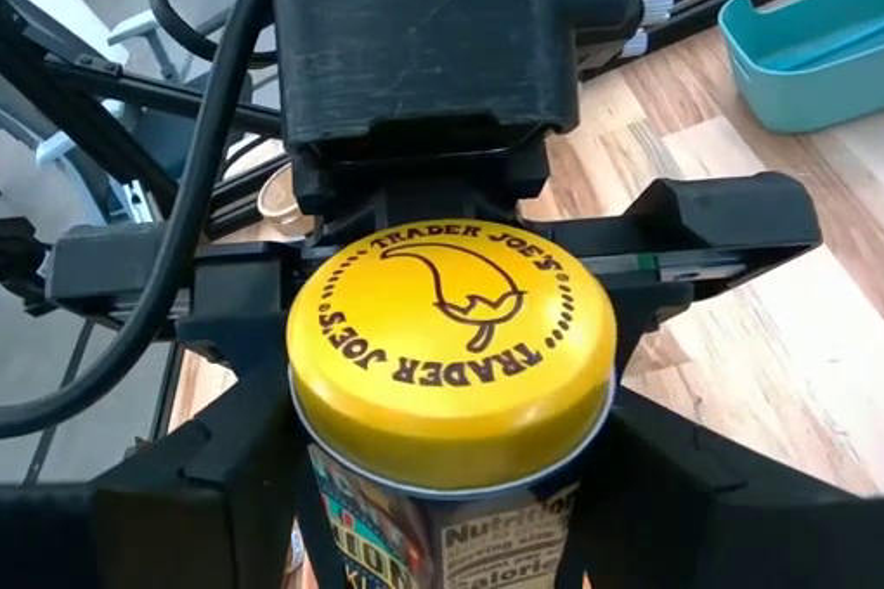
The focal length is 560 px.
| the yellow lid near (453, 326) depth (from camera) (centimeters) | 8 |
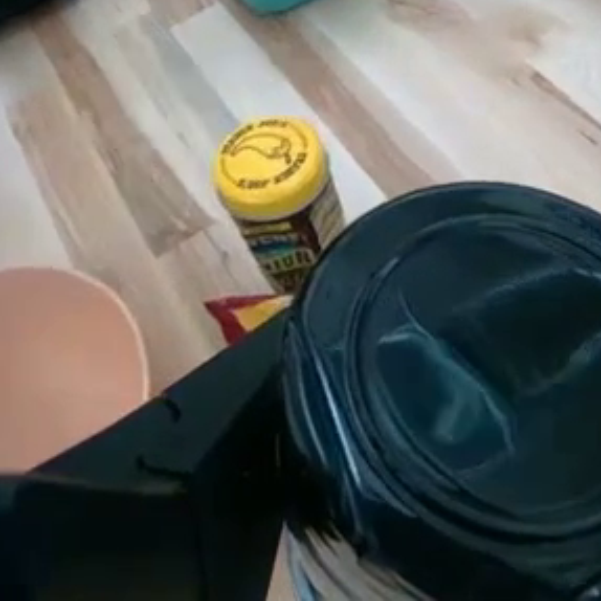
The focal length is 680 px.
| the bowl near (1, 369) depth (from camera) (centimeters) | 33 |
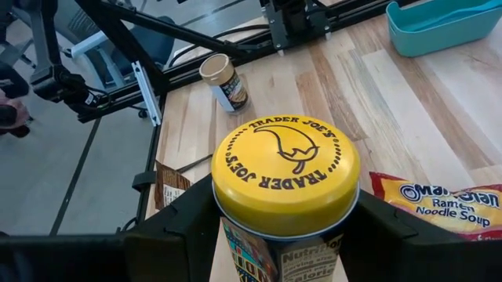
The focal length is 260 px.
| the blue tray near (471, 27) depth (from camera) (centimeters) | 39 |
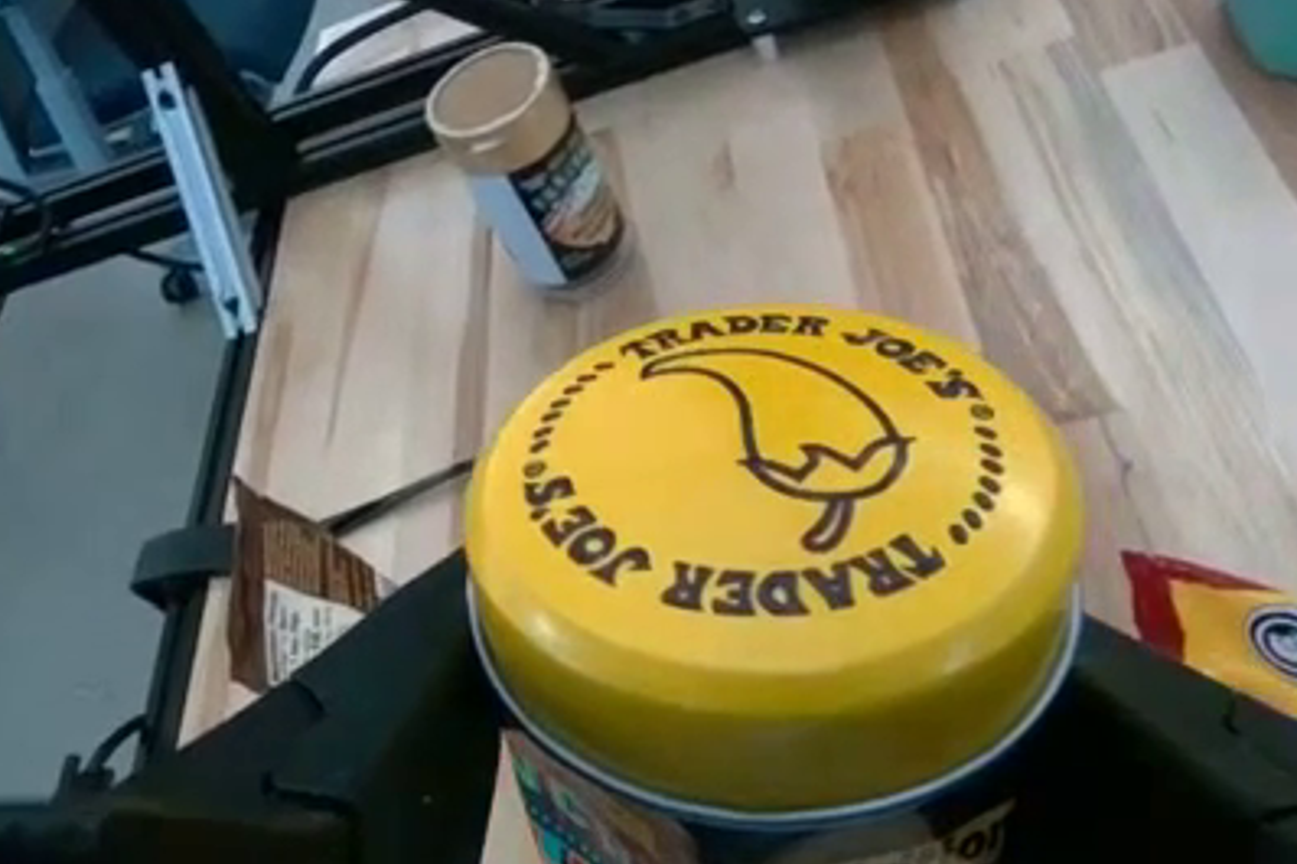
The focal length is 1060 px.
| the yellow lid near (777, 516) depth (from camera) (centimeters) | 7 |
